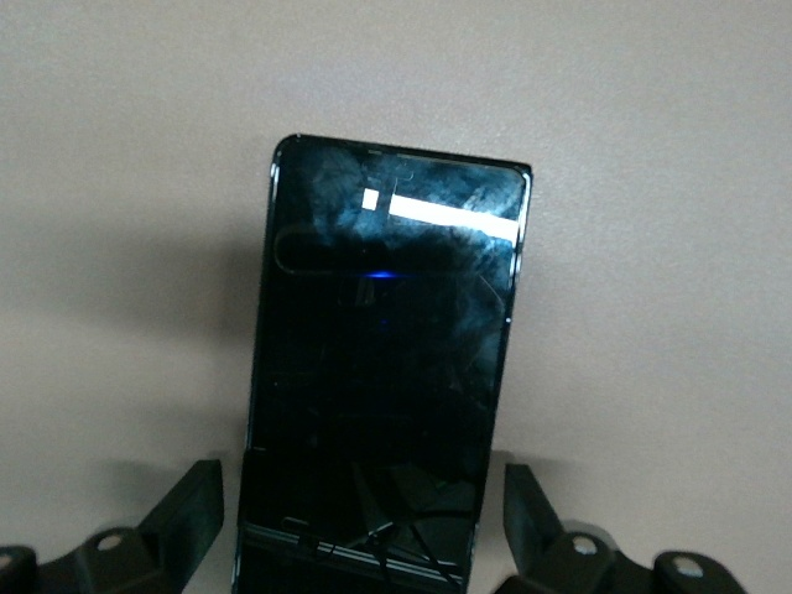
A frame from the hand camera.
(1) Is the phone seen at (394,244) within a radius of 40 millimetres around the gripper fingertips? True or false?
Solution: false
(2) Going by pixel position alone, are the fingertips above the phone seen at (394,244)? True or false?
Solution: false
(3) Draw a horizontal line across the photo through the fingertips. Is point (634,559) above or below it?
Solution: below
